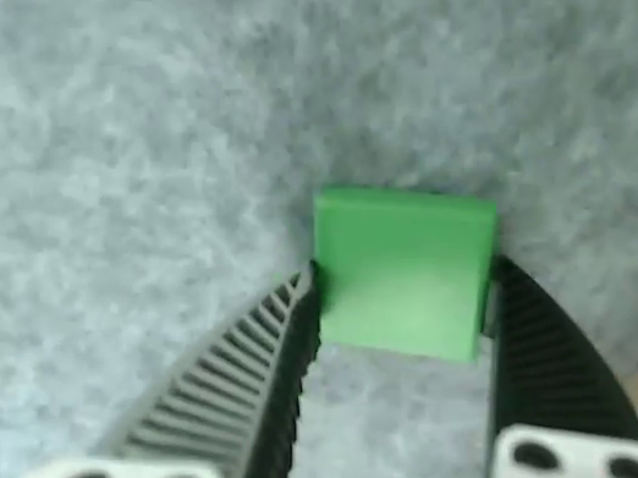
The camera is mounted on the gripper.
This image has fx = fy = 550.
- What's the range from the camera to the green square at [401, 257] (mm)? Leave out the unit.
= 111
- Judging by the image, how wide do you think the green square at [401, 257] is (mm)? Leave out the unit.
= 35
